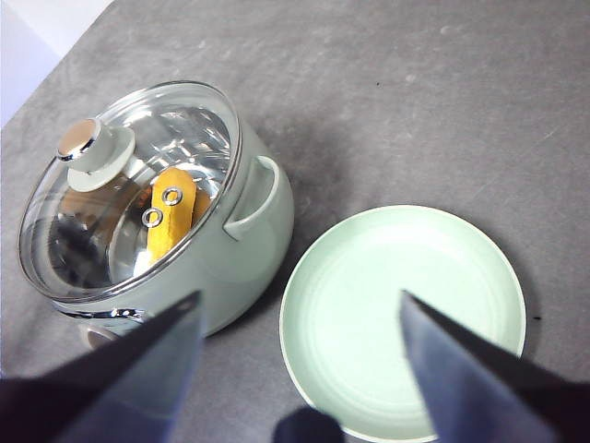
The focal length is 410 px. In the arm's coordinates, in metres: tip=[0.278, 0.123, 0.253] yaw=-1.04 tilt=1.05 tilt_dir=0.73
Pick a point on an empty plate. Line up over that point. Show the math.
Empty plate: pixel (376, 312)
Going straight down, the gripper lands at: (401, 435)
Gap right in the image ~ -0.009 m
Gap up in the image ~ 0.100 m
Image right, in the arm's axes = (cos(yaw), sin(yaw)) = (cos(-1.04), sin(-1.04)) = (0.506, -0.862)
Image up, in the arm's axes = (-sin(yaw), cos(yaw)) = (0.862, 0.506)
Move = gap right * image right + gap up * image up = -0.009 * (0.506, -0.862) + 0.100 * (0.862, 0.506) = (0.082, 0.058) m
New position = tip + move = (0.278, 0.123) + (0.082, 0.058) = (0.360, 0.181) m
Distance to move = sqrt(0.082**2 + 0.058**2) = 0.100 m
Lined up before moving (within 0.02 m)? 0.100 >= 0.02, so no
